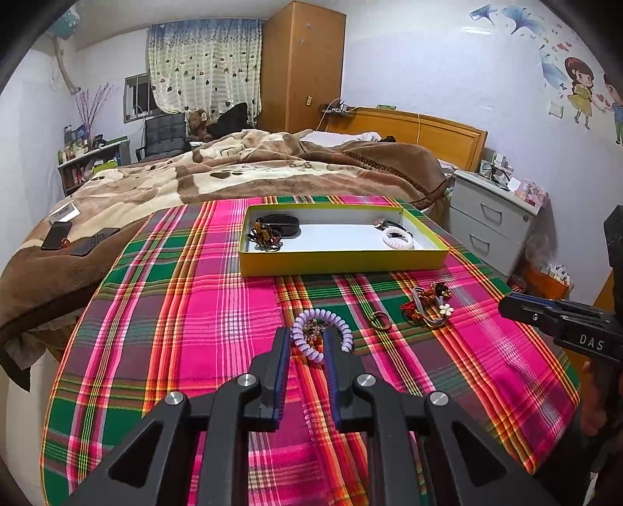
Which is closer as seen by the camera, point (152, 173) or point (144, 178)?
point (144, 178)

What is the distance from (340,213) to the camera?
403 millimetres

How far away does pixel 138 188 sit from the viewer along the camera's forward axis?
71.4 centimetres

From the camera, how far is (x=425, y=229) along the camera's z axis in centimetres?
35.6

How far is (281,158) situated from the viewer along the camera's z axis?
1.123m

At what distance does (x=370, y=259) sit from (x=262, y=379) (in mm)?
233

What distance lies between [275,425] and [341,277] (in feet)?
0.765

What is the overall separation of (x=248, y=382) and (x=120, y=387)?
167 mm

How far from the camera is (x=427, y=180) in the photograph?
34.03 inches

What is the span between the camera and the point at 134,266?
0.891 feet

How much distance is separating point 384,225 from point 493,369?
30.7 centimetres

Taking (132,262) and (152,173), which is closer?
(132,262)

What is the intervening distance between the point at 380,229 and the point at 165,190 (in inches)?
28.02

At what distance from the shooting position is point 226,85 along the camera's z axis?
1.918 metres

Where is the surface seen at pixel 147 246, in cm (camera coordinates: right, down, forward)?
(-25.5, -4.0, 31.5)

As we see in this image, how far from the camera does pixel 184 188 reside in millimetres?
724

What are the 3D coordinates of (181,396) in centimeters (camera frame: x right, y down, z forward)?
(-4.1, 4.0, 6.1)

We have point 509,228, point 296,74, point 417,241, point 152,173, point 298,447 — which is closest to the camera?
point 298,447

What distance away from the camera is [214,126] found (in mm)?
1976

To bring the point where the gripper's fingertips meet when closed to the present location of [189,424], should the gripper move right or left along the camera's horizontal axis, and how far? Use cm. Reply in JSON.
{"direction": "left", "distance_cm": 3.7}

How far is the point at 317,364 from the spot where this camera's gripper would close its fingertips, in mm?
71

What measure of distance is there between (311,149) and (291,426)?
153.9 cm

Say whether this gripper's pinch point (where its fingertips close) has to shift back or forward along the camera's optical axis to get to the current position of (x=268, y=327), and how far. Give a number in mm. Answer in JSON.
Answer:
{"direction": "forward", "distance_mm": 87}

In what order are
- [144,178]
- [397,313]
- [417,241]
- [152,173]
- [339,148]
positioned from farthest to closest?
[339,148] > [152,173] > [144,178] > [417,241] > [397,313]

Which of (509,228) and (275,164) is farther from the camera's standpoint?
(275,164)

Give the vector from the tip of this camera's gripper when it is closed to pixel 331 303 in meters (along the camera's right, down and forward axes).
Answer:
(0.024, -0.002, 0.120)

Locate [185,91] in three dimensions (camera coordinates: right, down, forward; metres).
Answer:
(-1.295, -1.893, 1.717)
